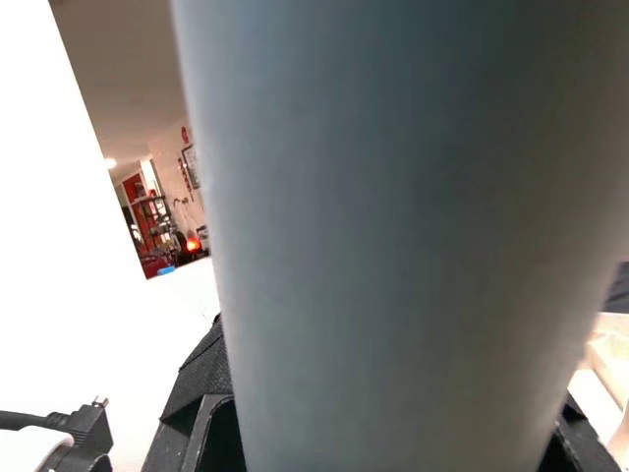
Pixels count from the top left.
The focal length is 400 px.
Q1. Give the depth of the point at <244, 21> relative to the camera. (Unit: cm)
A1. around 4.5cm

Q2. Guess how far the point at <530, 165> is from the lens. (Unit: cm)
A2. around 5.0cm

Q3. Measure the point at <331, 133> to the point at <264, 183>, straight line. (Unit: cm)
A3. around 1.0cm

Q4. Roughly how far is the point at <388, 332> from the point at <288, 253> in the actual scene? (Unit: cm)
A4. around 1.6cm

Q5. How far from the camera would you say the point at <288, 253> is? (Unit: cm)
A5. around 5.1cm

Q6. Compute the depth of the point at <264, 183> in camera coordinates. (Unit: cm)
A6. around 5.0cm

